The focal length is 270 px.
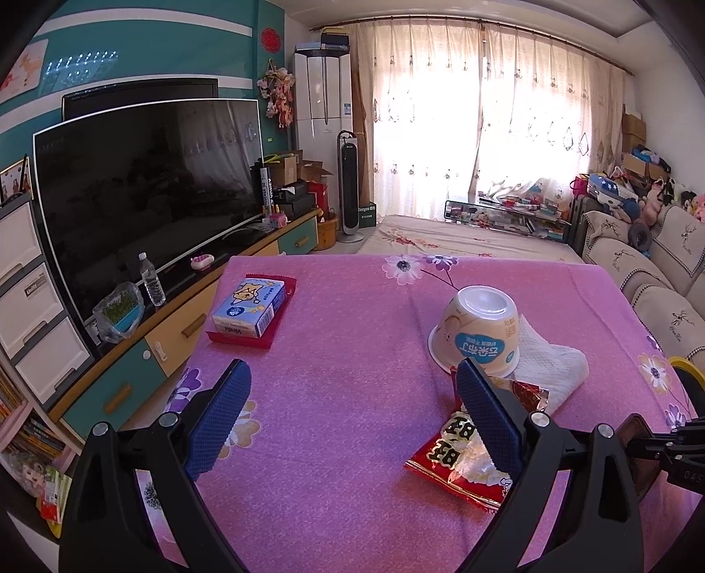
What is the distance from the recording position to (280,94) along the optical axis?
1725mm

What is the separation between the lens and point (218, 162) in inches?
54.22

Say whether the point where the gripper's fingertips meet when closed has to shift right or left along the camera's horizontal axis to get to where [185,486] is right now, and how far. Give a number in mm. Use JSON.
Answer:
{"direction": "left", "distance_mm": 38}

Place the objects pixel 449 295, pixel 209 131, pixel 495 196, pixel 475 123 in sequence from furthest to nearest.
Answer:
1. pixel 495 196
2. pixel 475 123
3. pixel 209 131
4. pixel 449 295

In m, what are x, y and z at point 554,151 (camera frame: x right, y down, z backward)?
(2.046, -1.384, -1.854)

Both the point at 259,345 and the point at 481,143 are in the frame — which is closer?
the point at 259,345

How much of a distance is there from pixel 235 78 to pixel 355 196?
4.894 ft

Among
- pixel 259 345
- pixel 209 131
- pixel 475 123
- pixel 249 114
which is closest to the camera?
pixel 259 345

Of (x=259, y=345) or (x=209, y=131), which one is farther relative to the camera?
(x=209, y=131)

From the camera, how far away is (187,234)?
129.1 cm

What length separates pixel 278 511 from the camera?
0.122 m

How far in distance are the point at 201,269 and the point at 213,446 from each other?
4.343 feet

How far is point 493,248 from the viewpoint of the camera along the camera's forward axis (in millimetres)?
1796

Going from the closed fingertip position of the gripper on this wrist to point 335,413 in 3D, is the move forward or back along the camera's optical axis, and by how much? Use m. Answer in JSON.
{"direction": "forward", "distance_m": 0.059}

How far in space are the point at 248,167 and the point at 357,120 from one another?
1301 mm

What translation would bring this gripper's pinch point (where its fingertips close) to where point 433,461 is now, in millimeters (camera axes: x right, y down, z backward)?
(51, 69, -5)

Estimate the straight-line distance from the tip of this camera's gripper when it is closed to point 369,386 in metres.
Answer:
0.093

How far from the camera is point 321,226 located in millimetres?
2176

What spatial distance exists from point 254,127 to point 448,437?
1988mm

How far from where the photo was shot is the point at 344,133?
203.4 centimetres

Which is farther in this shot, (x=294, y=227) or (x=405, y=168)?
(x=405, y=168)

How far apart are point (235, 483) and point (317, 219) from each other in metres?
2.098

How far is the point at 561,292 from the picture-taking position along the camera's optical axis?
29.6 cm

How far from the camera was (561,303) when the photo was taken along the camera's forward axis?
28.3 centimetres

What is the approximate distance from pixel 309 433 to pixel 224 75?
7.416 ft

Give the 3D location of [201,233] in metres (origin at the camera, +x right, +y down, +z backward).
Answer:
(-0.868, -0.333, -1.385)

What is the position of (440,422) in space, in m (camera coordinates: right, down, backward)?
(0.069, 0.100, -0.180)
